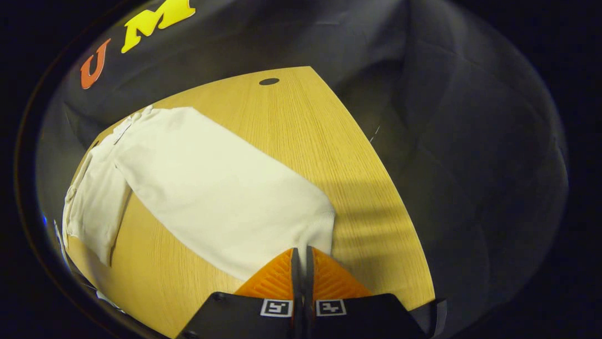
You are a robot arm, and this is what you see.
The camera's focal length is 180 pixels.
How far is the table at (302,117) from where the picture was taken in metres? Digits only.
0.279

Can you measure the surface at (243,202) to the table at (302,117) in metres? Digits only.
0.180

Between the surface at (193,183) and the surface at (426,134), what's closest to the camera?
surface at (193,183)

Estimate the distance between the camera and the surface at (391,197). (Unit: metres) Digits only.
0.170

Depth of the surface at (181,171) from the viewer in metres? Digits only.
0.214

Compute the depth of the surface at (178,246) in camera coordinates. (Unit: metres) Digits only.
0.141

